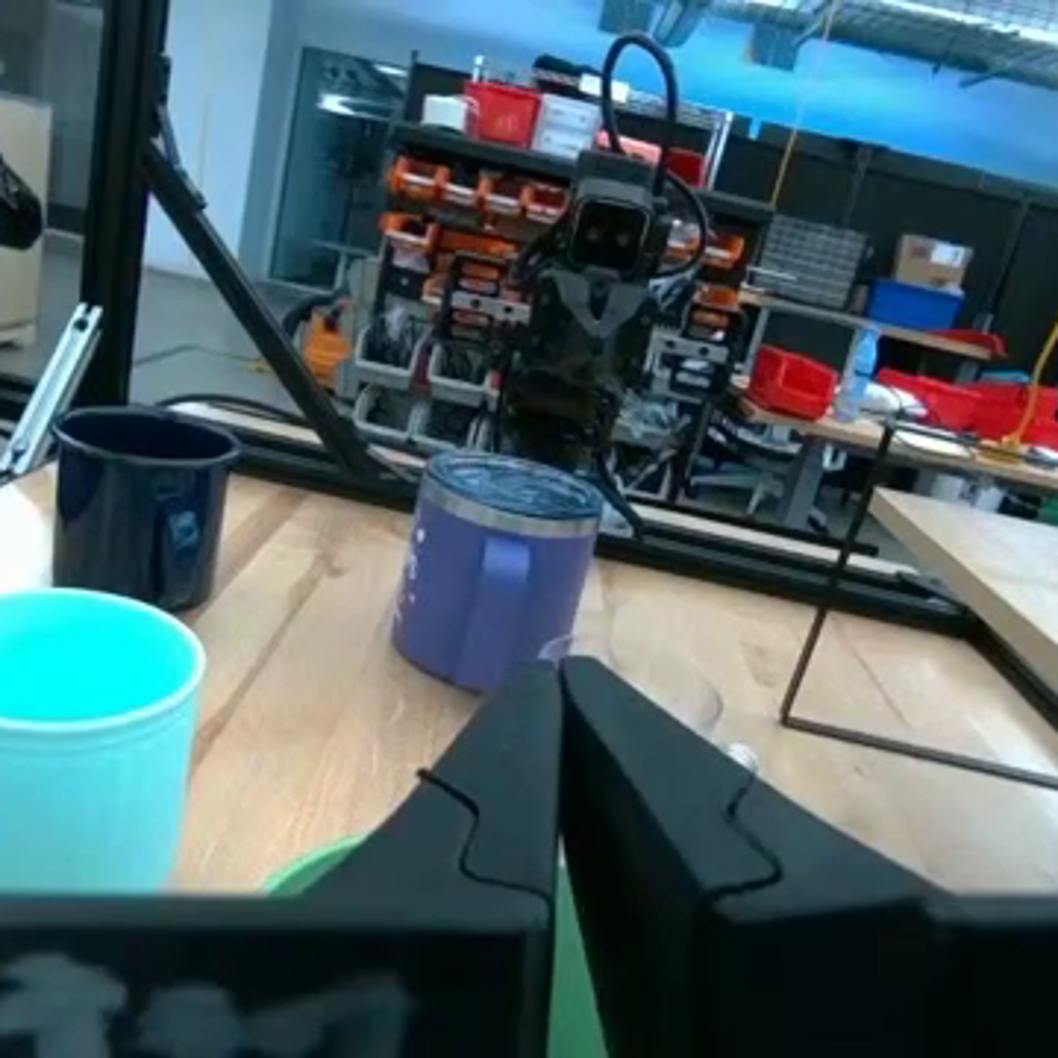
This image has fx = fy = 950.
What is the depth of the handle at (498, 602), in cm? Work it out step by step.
Real span ≈ 7.7 cm
Edges: (479, 686), (513, 540)
Span in the image = √((513 - 479)² + (686 - 540)²) = 150 px
Distance = focal length × real span / span in the image = 950 × 7.7 / 150 = 48.8 cm
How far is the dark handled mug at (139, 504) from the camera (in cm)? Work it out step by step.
Real span ≈ 8.4 cm
Edges: (59, 488), (223, 522)
Span in the image = √((223 - 59)² + (522 - 488)²) = 167 px
Distance = focal length × real span / span in the image = 950 × 8.4 / 167 = 47.8 cm
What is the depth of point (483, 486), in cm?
50.3
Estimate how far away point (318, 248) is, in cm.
492.9
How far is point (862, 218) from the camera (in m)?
4.387
